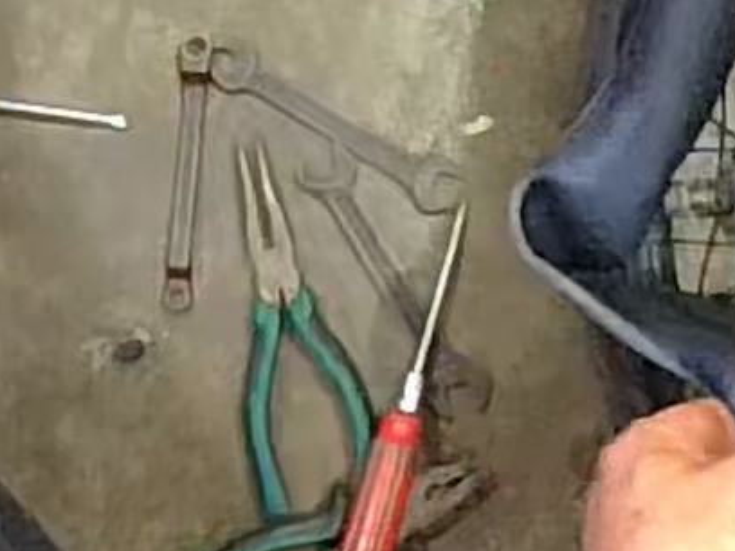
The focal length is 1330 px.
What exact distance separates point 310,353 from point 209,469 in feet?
0.260

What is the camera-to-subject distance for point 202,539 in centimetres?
69.1

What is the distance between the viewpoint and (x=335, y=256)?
70.4cm

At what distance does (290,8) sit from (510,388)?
235 millimetres

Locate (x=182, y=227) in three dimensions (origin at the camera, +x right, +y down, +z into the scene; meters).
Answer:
(-0.096, -0.025, 0.704)

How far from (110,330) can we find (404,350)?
15.3cm

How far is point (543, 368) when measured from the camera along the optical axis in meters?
0.720

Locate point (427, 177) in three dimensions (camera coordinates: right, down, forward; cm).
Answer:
(3.2, -5.2, 71.2)

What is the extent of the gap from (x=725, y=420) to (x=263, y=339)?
29.0cm

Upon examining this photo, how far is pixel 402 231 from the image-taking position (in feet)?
2.329

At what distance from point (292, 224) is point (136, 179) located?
3.33 inches

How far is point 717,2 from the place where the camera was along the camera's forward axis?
1.733ft

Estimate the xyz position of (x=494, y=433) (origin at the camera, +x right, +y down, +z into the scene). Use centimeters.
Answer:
(6.9, 8.6, 71.9)

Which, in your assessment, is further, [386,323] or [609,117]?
[386,323]

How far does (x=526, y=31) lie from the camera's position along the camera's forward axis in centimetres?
71.9

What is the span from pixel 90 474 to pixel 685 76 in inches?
14.69

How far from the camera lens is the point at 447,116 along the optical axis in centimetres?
71.6

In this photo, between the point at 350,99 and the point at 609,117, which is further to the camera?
the point at 350,99

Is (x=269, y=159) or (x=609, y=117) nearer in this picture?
(x=609, y=117)

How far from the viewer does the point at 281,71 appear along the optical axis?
71.1cm

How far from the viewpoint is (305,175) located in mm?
705
